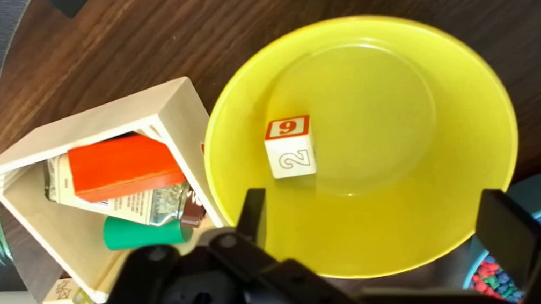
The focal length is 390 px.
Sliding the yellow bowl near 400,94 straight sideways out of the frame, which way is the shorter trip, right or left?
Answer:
right
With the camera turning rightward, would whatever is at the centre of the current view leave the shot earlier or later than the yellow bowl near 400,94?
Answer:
earlier
